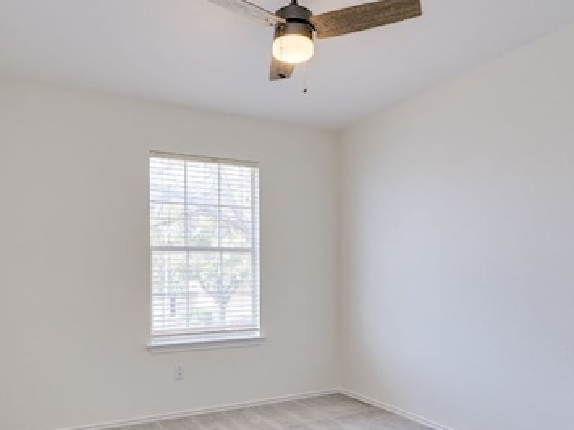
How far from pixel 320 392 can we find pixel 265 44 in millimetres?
3103

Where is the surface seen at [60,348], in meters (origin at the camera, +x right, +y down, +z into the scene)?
(-1.66, 0.99, 3.53)

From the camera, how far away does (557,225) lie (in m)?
2.84

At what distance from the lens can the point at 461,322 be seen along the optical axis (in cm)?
340

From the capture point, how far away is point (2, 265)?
342 cm

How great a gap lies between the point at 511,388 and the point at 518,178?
1320 millimetres

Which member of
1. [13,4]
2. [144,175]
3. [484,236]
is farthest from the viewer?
[144,175]

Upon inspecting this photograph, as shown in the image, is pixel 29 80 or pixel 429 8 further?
pixel 29 80

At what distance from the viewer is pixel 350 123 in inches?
183

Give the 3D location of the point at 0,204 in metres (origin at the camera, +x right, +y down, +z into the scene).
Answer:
(-2.00, -0.06, 3.47)

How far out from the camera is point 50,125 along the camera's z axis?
145 inches

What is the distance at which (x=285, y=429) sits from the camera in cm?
353

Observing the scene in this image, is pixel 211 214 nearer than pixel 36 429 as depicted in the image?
No

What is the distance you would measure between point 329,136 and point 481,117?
1.72 meters

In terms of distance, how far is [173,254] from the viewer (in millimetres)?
4031

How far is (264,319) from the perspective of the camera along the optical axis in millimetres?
4334

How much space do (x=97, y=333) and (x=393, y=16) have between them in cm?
295

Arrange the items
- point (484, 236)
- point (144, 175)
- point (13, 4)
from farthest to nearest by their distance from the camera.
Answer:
point (144, 175) > point (484, 236) > point (13, 4)

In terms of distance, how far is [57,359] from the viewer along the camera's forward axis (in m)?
3.51

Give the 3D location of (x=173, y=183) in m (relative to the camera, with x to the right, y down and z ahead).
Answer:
(-0.93, -0.24, 4.10)

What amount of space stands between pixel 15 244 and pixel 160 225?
1049 millimetres

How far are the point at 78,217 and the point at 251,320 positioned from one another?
1673 mm

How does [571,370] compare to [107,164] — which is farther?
[107,164]
